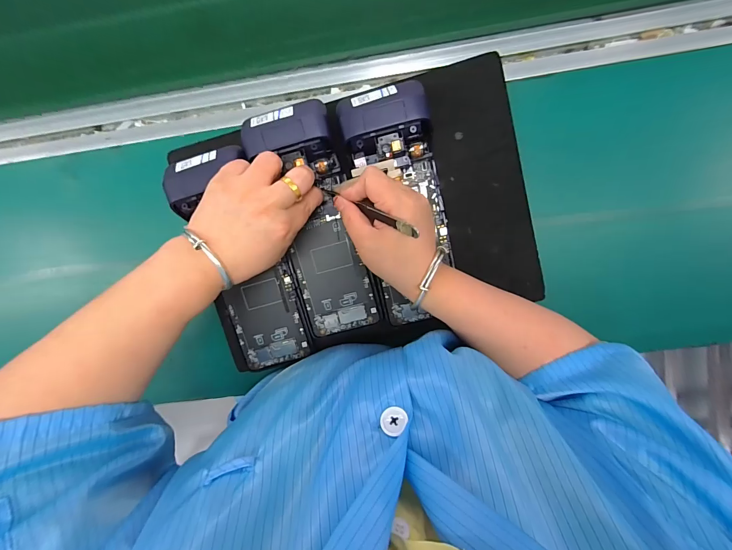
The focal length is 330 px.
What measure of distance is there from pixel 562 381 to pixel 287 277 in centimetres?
26.8

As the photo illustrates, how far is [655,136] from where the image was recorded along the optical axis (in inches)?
12.10

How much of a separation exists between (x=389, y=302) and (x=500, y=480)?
0.623 ft

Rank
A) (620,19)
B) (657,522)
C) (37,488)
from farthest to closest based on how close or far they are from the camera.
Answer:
(620,19) → (37,488) → (657,522)

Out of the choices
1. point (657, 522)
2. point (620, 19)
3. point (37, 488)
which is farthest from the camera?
point (620, 19)

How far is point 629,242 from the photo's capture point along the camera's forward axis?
32.2cm

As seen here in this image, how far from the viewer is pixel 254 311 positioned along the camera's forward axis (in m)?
0.36

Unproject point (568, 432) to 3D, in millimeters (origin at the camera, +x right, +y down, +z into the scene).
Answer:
(141, 110, 228)

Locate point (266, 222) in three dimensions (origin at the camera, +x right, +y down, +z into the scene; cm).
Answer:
(-7.8, -4.1, 25.8)

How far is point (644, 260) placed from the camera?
1.002ft

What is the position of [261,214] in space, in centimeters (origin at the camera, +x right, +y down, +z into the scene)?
(-8.3, -4.8, 25.8)

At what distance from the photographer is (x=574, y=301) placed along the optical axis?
394mm

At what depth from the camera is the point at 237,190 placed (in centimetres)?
26.0

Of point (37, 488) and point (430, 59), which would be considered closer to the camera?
point (37, 488)

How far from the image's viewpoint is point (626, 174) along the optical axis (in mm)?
330

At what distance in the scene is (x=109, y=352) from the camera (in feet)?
0.75

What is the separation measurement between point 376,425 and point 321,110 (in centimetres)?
26.6

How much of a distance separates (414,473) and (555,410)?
13.4 cm

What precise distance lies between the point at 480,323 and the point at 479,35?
286 millimetres

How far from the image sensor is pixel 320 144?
295 millimetres

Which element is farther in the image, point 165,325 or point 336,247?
point 336,247

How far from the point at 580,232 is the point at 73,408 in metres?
0.50
